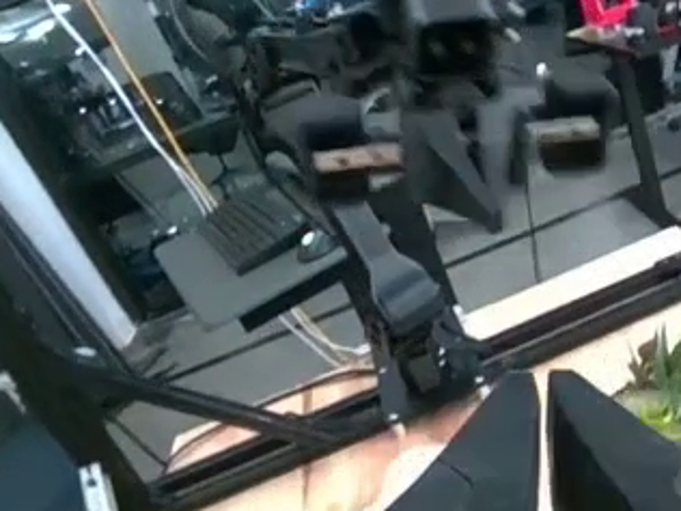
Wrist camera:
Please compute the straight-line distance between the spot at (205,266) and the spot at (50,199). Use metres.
2.49m
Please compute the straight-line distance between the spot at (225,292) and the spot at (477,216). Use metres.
0.95m
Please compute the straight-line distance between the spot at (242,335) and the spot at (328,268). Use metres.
2.21m
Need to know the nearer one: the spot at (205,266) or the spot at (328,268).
the spot at (328,268)
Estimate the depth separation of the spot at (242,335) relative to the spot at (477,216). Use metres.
2.99m
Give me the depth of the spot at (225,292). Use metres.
1.29m
